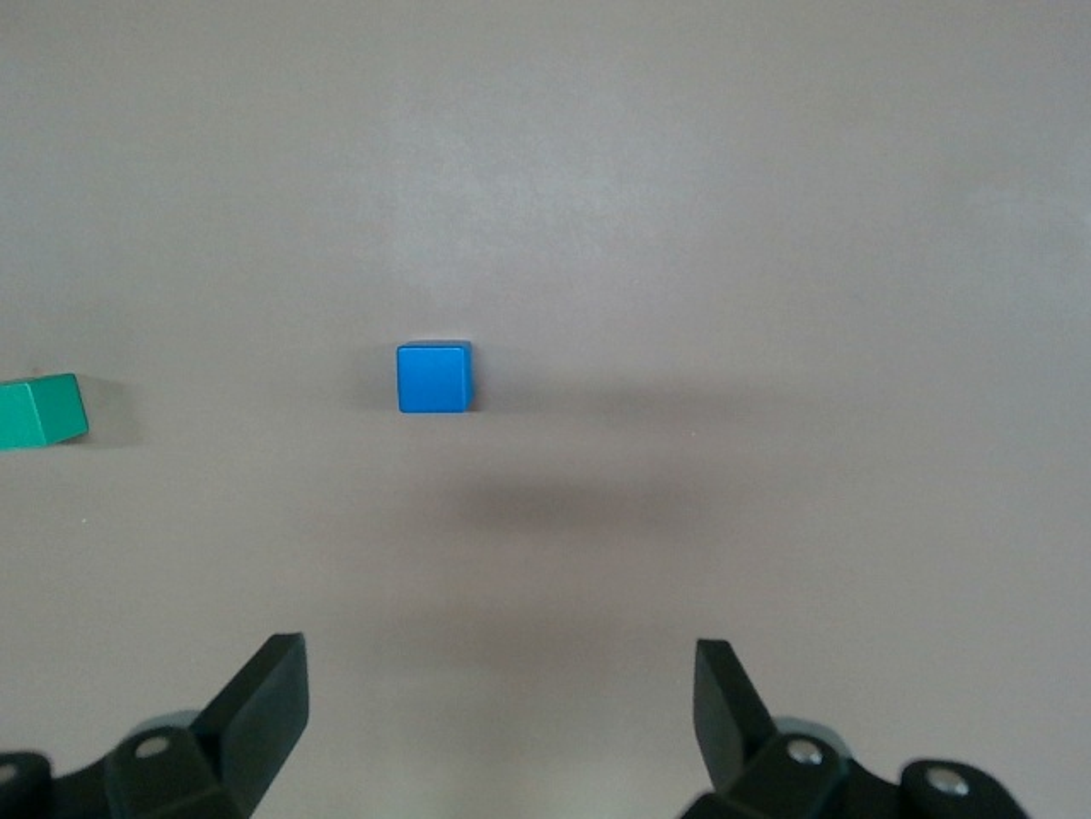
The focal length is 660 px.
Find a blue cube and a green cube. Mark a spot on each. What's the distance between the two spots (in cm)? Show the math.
Blue cube: at (437, 377), depth ≈ 48.6 cm
Green cube: at (40, 410), depth ≈ 49.3 cm
Gap across the image ≈ 30.3 cm
Depth gap = 49.3 − 48.6 = 0.7 cm
Distance = √(gap across the image² + depth gap²) = √(30.3² + 0.7²) = 30.3 cm
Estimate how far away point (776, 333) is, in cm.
52.8
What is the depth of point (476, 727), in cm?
59.7
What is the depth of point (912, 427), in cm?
54.4
